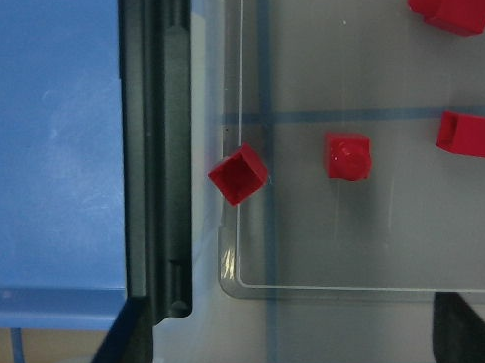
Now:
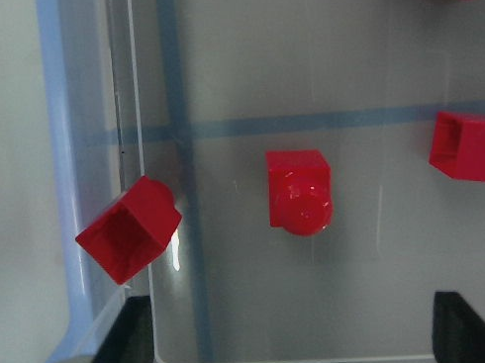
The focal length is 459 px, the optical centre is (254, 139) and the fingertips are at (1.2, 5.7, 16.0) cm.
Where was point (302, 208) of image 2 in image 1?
[353, 162]
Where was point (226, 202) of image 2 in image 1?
[293, 167]
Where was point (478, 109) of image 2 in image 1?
[471, 111]
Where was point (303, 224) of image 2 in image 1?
[353, 172]
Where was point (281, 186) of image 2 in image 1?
[337, 149]
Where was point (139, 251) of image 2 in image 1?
[244, 187]
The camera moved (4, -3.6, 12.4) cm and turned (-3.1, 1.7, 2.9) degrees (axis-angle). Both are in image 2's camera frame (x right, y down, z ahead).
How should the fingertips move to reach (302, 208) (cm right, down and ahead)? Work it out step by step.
In image 1: (353, 162)
Lens distortion: small
Without the rotation = (353, 162) rotated by (3.1, -1.7, -2.9) degrees = (339, 132)
Disparity in y = 132 - 208 = -76 px
Pixels from centre = 132 - 139 = -7 px
Depth = (focal length * move down - pixels from centre * move ahead) / disparity = (459 * (-3.6) - (-7) * 12.4) / (-76) = (-1652.4 - (-86.8)) / (-76) = -1565.6 / (-76) = 20.6 cm
Right of the camera = (x - centre x) * depth / focal length = (302 - 254) * 20.6 / 459 = 2.2 cm
Down from the camera = (y - centre y) * depth / focal length = (208 - 139) * 20.6 / 459 = 3.1 cm
Offset = (right, down, depth) - fingertips = (2.2, 3.1, 20.6) - (1.2, 5.7, 16.0) = (1.0, -2.6, 4.6) cm
Between the fingers? no
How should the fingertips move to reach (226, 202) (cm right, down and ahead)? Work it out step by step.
In image 1: (293, 167)
Lens distortion: small
Without the rotation = (293, 167) rotated by (3.1, -1.7, -2.9) degrees = (280, 140)
Disparity in y = 140 - 202 = -62 px
Pixels from centre = 140 - 139 = 1 px
Depth = (focal length * move down - pixels from centre * move ahead) / disparity = (459 * (-3.6) - 1 * 12.4) / (-62) = (-1652.4 - 12.4) / (-62) = -1664.8 / (-62) = 26.9 cm
Right of the camera = (x - centre x) * depth / focal length = (226 - 254) * 26.9 / 459 = -1.6 cm
Down from the camera = (y - centre y) * depth / focal length = (202 - 139) * 26.9 / 459 = 3.7 cm
Offset = (right, down, depth) - fingertips = (-1.6, 3.7, 26.9) - (1.2, 5.7, 16.0) = (-2.8, -2.0, 10.9) cm
Between the fingers? no
